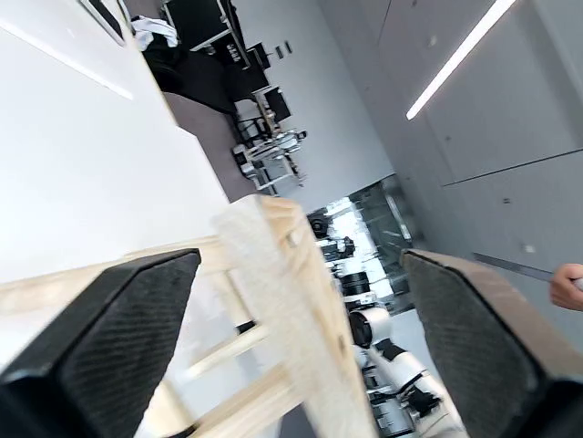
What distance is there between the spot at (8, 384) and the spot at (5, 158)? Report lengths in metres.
Around 0.331 m

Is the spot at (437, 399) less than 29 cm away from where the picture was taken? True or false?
False

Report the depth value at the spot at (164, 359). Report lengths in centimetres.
Around 7.8 cm

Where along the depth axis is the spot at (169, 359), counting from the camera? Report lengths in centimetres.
Around 8.1 cm

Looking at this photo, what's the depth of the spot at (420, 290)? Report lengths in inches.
Around 3.4 in

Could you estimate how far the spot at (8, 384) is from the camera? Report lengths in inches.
Around 1.6 in

